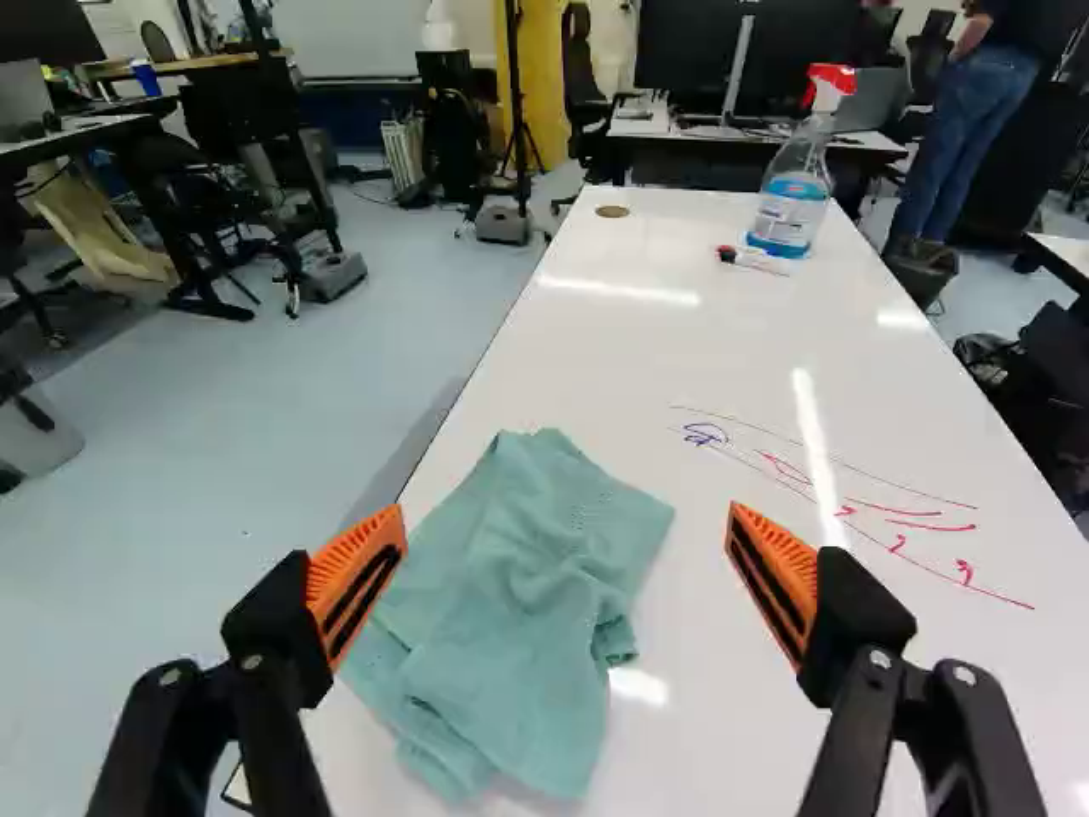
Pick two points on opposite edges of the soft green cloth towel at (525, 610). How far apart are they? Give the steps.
Real span: about 23.2 cm
Endpoints: (432, 786), (600, 470)
Span in pixels = sqrt((600 - 432)^2 + (786 - 470)^2) = 358 px
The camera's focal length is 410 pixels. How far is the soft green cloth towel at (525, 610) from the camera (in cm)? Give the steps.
Depth = focal length * real span / span in pixels = 410 * 23.2 / 358 = 26.6 cm
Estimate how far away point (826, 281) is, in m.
0.665
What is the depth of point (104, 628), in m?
1.003
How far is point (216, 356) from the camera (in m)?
1.868
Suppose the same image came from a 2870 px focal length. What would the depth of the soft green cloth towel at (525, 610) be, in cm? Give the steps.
Depth = focal length * real span / span in pixels = 2870 * 23.2 / 358 = 186.0 cm
